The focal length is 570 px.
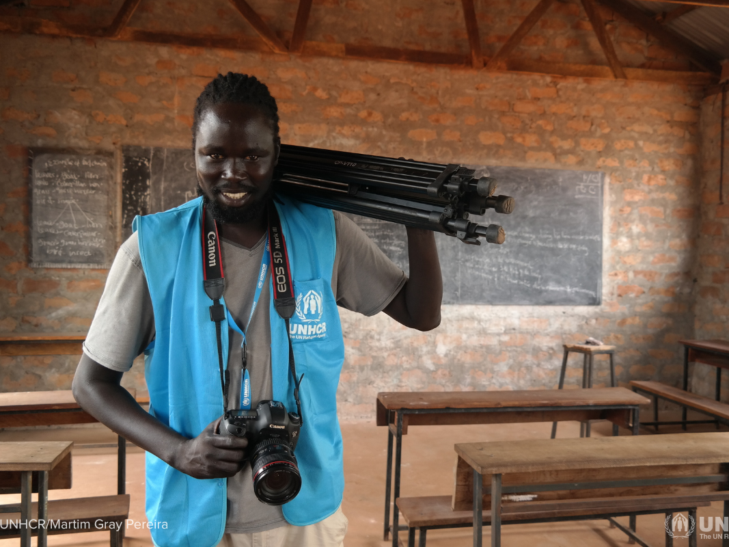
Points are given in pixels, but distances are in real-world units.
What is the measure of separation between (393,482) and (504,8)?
4.09 meters

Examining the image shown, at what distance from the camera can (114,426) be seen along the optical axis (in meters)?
1.07

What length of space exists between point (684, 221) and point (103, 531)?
17.2ft

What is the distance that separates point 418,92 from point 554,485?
3651 mm

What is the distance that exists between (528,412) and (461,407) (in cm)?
44

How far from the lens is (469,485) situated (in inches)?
84.3

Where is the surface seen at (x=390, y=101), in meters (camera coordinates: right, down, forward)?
(0.22, -1.47, 4.82)

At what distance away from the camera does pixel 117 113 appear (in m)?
4.49

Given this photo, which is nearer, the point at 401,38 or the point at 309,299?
the point at 309,299

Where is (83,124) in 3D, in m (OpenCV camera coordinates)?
(-2.17, -1.16, 4.45)

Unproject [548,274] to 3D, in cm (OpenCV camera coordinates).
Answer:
(166, 1, 503)

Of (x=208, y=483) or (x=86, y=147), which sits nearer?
(x=208, y=483)

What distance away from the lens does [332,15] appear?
4764 millimetres

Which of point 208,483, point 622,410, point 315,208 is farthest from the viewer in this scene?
point 622,410

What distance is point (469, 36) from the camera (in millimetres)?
4789

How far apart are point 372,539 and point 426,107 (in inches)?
137

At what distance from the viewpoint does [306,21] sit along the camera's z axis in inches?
178

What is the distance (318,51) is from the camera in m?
4.67

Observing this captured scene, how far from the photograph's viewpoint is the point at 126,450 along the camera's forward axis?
4.09 meters

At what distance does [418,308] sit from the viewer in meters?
1.31

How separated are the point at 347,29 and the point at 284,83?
73cm

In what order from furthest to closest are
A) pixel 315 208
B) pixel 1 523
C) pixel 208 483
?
pixel 1 523, pixel 315 208, pixel 208 483
